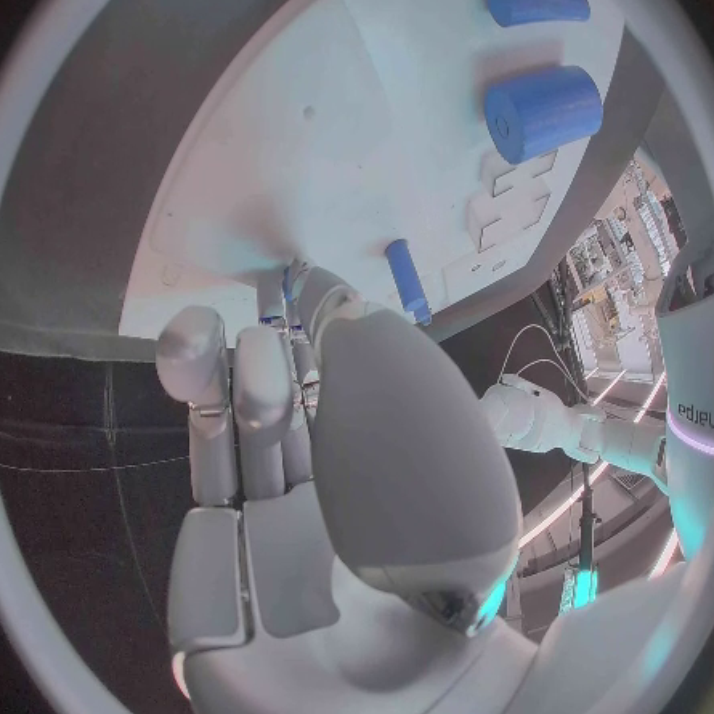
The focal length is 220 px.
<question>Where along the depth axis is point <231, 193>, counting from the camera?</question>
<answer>7.8 cm</answer>
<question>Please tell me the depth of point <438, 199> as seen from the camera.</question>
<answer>12.7 cm</answer>
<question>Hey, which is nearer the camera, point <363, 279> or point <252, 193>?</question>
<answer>point <252, 193></answer>
